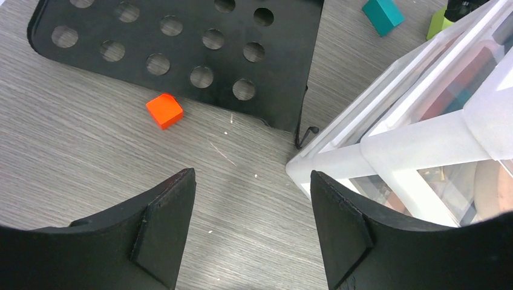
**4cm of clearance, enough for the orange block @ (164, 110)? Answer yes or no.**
Yes

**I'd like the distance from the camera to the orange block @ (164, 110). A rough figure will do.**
~24cm

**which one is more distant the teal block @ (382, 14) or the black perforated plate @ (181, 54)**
The teal block

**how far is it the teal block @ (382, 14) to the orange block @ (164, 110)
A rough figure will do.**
~31cm

